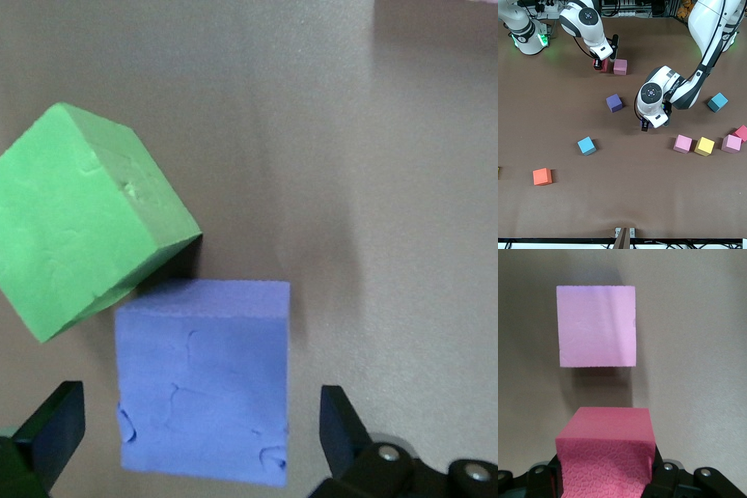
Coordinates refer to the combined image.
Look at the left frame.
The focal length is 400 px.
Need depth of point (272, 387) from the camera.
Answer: Roughly 5.2 inches from the viewpoint.
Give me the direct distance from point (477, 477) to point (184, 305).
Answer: It's about 3.8 inches.
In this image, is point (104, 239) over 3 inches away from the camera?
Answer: yes
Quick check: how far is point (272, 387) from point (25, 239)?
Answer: Around 3.9 inches, point to point.
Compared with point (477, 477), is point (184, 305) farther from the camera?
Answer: yes
